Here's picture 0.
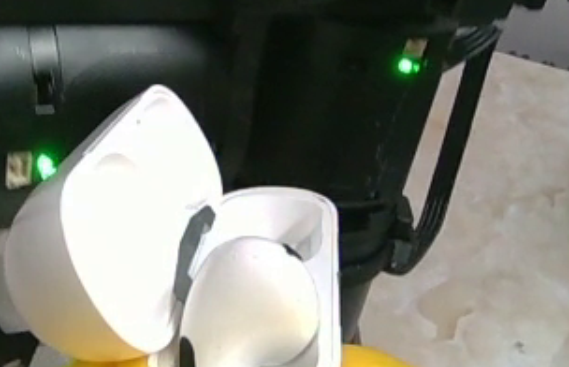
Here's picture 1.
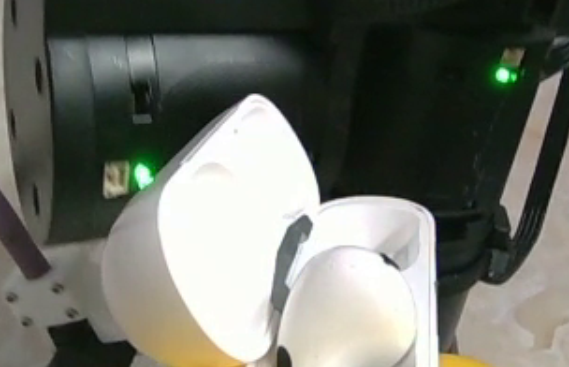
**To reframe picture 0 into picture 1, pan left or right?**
Left.

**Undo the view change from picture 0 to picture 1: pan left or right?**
Right.

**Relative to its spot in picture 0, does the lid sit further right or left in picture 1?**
Right.

